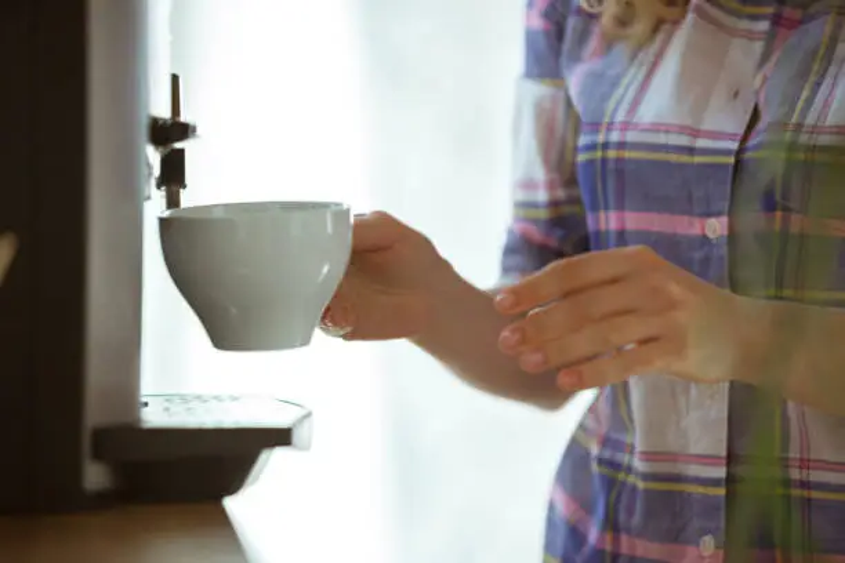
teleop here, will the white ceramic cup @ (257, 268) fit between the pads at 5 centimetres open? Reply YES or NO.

NO

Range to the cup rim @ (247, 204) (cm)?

98.0

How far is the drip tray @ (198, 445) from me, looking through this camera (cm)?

96.6

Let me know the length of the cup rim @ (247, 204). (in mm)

99

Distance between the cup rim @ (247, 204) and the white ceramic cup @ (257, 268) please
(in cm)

7.8

